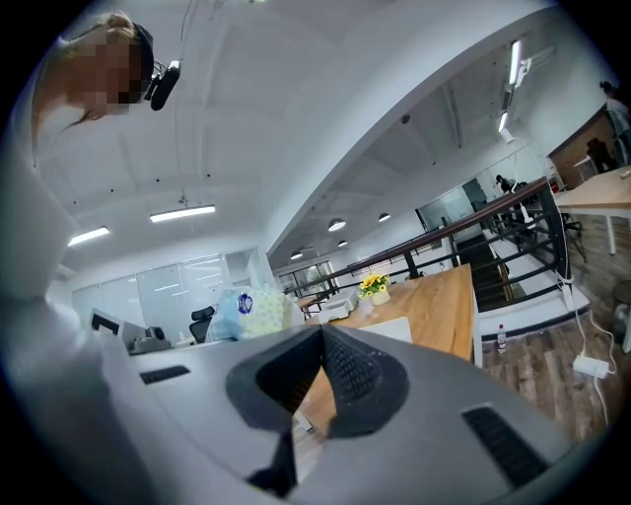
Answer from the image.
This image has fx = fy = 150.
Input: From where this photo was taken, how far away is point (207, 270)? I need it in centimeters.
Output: I'd say 301 cm.
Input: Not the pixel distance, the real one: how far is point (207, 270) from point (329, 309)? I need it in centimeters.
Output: They're about 340 cm apart.
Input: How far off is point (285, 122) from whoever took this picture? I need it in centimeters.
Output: 221 cm from the camera.
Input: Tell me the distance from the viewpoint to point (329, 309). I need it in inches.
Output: The camera is 37 in from point (329, 309).
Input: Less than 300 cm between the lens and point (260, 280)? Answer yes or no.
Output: No
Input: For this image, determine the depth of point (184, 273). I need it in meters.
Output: The depth is 2.70 m.
